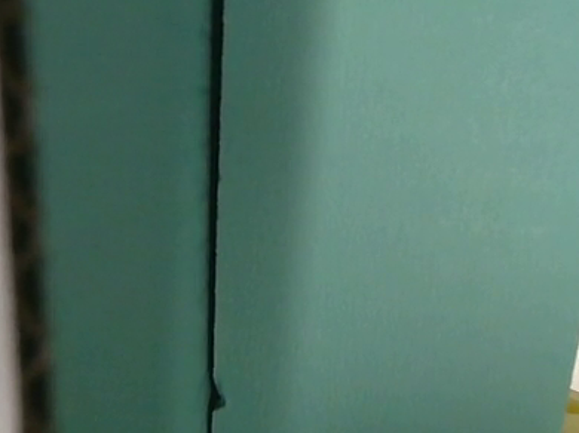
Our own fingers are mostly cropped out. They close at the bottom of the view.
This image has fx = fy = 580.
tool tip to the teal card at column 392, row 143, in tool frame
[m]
0.002 m to the right; 0.052 m up; 0.013 m back
